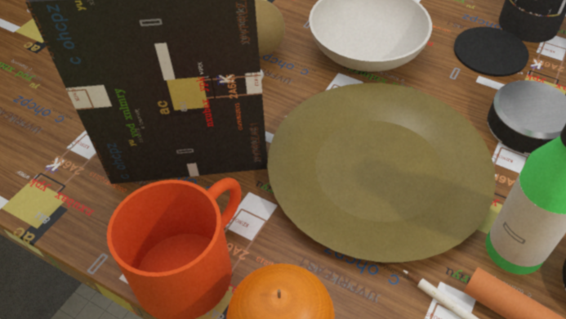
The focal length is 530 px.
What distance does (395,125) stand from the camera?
0.575 metres

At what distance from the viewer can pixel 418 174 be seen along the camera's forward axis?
0.533 metres

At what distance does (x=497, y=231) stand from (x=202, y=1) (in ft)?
1.014

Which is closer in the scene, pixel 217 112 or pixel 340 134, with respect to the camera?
pixel 217 112

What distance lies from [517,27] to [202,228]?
0.466m

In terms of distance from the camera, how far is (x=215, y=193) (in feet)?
1.448

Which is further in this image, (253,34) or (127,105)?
(127,105)

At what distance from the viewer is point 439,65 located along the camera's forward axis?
25.21 inches

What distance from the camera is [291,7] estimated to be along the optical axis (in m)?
0.718

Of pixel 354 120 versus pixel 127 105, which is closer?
pixel 127 105

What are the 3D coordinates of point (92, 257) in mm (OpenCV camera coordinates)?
(-172, 88, 490)

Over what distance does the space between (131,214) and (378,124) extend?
0.914 ft

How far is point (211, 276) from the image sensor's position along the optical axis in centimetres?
42.0

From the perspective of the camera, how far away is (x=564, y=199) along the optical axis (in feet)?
1.235

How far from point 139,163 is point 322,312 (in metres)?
0.240

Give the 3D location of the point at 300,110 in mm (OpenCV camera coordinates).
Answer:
(20, -54, 578)

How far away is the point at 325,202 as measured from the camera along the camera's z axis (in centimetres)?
51.2
